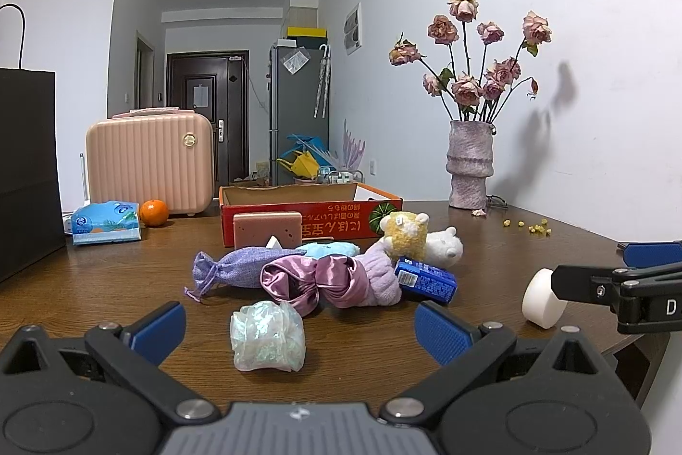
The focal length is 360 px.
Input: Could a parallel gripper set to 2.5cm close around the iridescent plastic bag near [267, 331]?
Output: No.
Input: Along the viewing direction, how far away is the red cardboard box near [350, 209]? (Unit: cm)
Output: 61cm.
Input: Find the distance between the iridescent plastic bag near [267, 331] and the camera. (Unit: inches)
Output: 10in.
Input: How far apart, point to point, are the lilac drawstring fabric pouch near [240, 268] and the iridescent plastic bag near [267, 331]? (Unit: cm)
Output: 14cm.
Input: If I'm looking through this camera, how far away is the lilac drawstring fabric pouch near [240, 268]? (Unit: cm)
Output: 39cm.
